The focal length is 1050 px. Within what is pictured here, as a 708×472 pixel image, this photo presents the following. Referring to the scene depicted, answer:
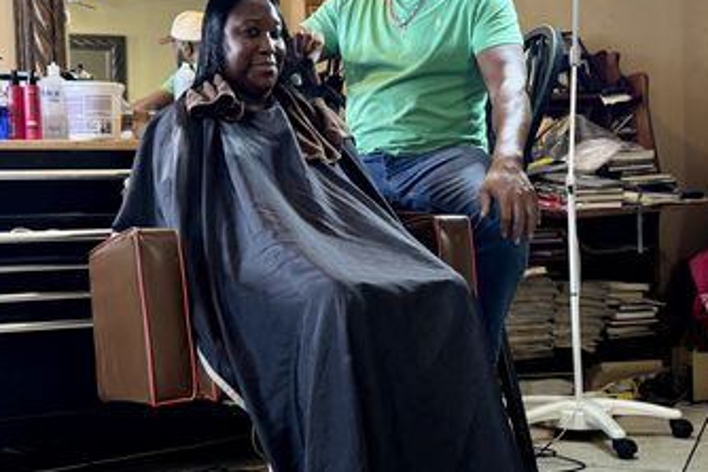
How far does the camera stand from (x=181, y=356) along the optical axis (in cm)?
179

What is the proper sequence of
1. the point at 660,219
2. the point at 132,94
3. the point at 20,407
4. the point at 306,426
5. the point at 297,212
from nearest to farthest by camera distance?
1. the point at 306,426
2. the point at 297,212
3. the point at 20,407
4. the point at 132,94
5. the point at 660,219

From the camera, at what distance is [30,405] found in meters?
2.86

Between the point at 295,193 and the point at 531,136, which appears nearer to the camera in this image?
the point at 295,193

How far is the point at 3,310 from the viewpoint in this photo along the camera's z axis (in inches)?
111

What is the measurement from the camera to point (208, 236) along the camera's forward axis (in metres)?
1.93

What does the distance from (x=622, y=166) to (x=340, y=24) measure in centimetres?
174

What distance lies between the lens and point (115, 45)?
3.39 meters

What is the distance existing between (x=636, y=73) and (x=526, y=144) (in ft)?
7.24

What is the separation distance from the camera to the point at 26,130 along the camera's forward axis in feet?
9.75

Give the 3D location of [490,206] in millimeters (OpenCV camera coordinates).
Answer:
(283, -62, 2241)

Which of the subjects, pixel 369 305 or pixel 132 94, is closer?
pixel 369 305

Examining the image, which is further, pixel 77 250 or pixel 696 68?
pixel 696 68

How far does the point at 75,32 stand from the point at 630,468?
215 cm

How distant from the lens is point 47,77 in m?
3.03

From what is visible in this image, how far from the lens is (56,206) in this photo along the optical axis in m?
2.93

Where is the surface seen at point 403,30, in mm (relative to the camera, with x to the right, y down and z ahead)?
(113, -476, 2462)

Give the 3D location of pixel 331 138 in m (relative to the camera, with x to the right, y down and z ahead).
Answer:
(-0.05, -0.20, 2.18)

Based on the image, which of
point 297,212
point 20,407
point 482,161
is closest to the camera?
point 297,212

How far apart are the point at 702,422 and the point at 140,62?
86.3 inches

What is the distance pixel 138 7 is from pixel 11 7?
411 mm

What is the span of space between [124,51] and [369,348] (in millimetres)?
2075

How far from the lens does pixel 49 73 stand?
3055 mm
